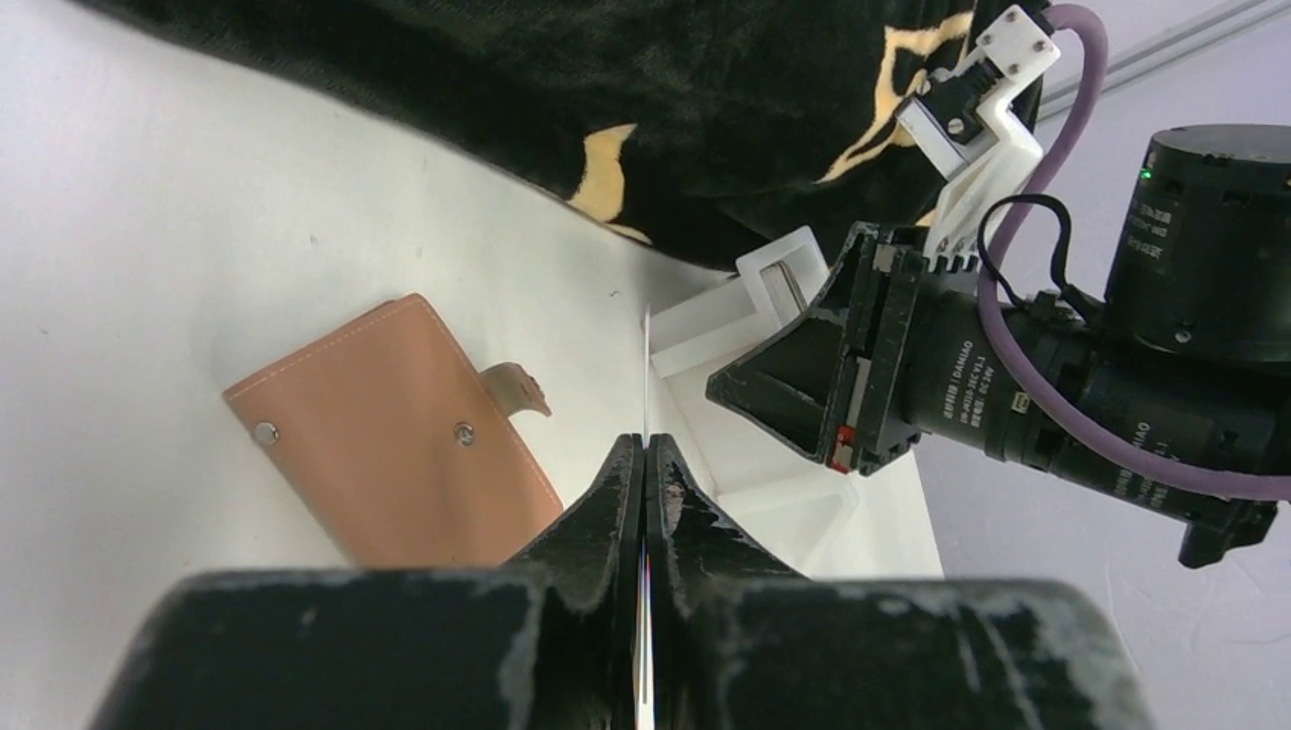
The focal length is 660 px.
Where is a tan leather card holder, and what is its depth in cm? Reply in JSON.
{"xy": [373, 417], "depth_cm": 20.6}
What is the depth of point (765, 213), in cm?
45.4
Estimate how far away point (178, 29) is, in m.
0.200
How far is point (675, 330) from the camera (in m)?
0.372
